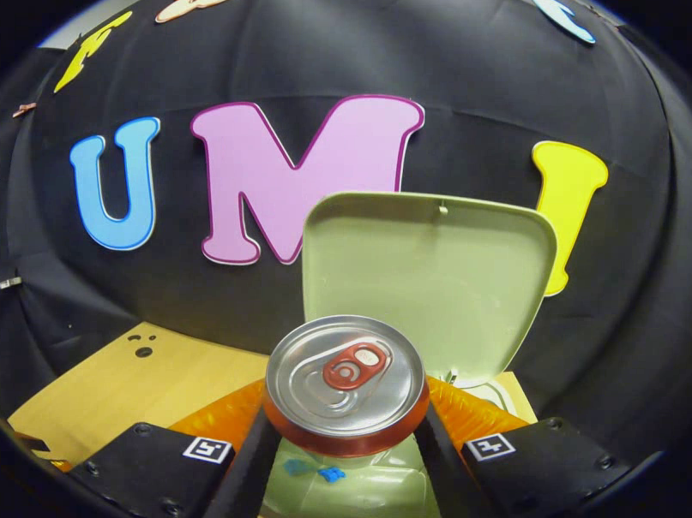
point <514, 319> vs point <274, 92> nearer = point <514, 319>
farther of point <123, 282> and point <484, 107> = point <123, 282>
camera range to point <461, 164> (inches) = 12.9
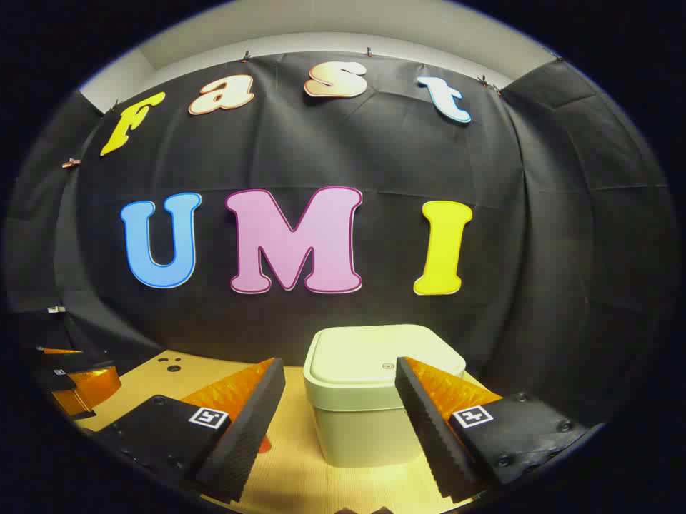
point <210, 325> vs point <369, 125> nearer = point <369, 125>
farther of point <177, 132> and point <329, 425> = point <177, 132>
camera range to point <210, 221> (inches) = 21.3
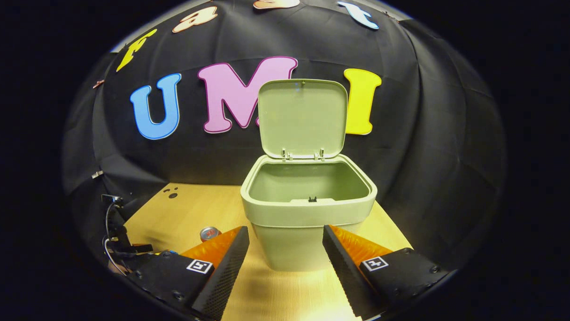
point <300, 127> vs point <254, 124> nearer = point <300, 127>
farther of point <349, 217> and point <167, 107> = point <167, 107>
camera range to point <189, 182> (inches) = 28.6
